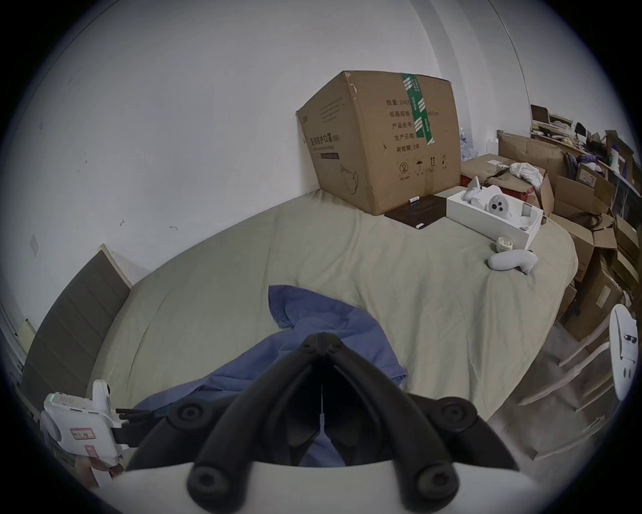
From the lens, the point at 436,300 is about 12.0 inches away.
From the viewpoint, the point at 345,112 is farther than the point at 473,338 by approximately 10.7 inches.
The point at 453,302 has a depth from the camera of 11.4 inches.
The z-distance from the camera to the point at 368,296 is 14.4 inches.
